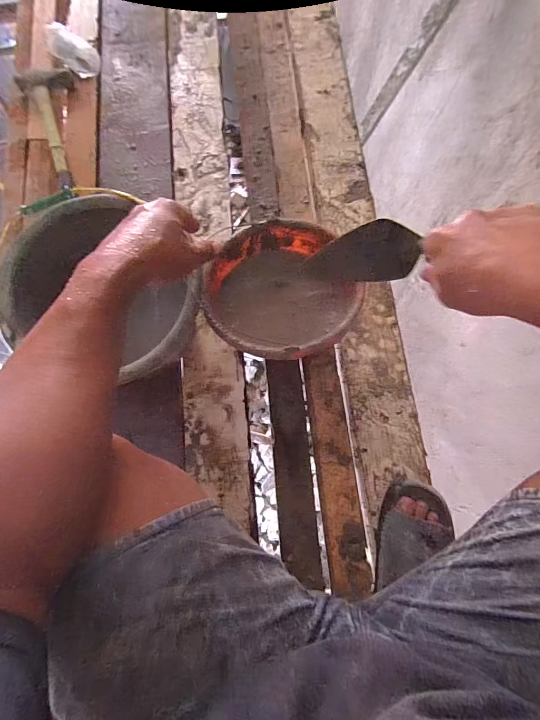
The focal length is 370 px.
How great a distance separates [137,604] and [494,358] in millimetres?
1188

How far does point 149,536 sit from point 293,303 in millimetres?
450

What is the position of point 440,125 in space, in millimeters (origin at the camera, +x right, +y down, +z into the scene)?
(587, -808, 1262)

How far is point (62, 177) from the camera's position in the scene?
29.82 inches

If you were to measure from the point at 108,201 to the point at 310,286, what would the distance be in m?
0.34

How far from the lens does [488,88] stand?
101.4 centimetres

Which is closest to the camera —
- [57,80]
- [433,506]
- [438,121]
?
[433,506]

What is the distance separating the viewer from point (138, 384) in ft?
1.99

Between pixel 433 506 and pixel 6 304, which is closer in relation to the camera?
pixel 6 304

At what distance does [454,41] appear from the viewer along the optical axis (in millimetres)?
1124

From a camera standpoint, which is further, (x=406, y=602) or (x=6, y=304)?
(x=6, y=304)

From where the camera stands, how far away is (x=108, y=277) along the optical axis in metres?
0.29

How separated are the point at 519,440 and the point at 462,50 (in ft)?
3.79

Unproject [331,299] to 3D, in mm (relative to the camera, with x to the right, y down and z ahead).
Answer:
(105, -104, 631)

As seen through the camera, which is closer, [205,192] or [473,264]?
[473,264]

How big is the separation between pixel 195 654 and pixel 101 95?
1053mm

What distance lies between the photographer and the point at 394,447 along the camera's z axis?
66.0cm

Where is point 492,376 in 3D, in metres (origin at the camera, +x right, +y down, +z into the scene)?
(0.695, 0.051, 1.144)

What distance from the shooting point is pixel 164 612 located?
0.882 feet

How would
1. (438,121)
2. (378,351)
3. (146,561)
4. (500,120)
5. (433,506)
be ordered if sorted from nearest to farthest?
(146,561) < (433,506) < (378,351) < (500,120) < (438,121)

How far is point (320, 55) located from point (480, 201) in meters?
0.60

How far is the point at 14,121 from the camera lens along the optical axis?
2.652ft

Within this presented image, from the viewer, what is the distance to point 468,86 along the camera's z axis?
1.09m
